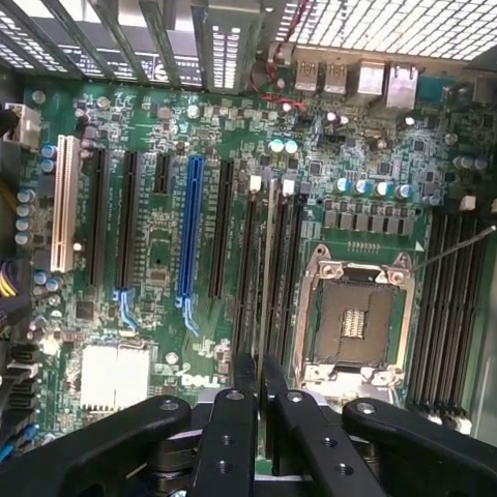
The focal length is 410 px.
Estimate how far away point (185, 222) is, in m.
0.261
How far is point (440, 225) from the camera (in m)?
0.267
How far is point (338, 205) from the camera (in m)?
0.269
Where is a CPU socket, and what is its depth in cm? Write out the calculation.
Pixel: (353, 322)
Opposite edges: (296, 320), (408, 332)
Size in pixels = √((408 − 296)² + (332 − 320)²) = 113 px
Real size ≈ 7.8 cm
Depth = focal length × real size ÷ size in pixels = 410 × 7.8 ÷ 113 = 28.3 cm
